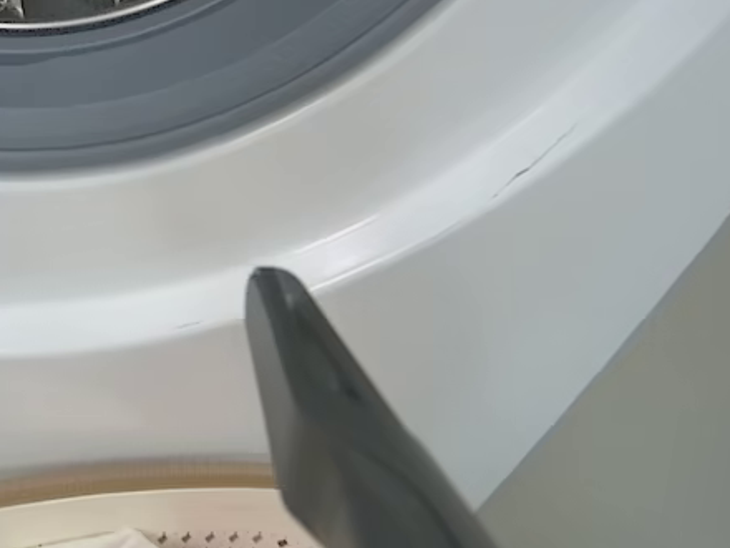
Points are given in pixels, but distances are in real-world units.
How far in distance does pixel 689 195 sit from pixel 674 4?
0.093m

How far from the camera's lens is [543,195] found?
340 mm

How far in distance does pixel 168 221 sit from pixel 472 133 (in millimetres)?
118

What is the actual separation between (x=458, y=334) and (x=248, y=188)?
0.132 meters

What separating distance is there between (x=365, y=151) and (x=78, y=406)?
6.51 inches

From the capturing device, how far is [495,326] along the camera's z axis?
0.400m

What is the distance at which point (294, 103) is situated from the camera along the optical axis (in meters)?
0.294

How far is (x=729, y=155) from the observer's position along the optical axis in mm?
360

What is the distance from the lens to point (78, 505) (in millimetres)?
378

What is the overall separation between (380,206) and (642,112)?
96mm

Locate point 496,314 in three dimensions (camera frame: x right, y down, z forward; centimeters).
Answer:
(5.6, 1.7, 39.4)

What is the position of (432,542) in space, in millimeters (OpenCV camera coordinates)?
(5, 22, 73)

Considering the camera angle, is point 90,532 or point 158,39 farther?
point 90,532

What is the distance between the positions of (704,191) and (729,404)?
0.477 metres

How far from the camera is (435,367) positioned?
41.1 centimetres

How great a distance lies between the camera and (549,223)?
35.5cm

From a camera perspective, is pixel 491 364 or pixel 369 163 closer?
pixel 369 163

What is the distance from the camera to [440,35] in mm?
292

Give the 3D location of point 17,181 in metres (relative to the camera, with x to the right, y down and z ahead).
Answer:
(-0.122, -0.032, 0.272)

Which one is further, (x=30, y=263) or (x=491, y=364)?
(x=491, y=364)

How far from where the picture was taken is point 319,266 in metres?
0.340
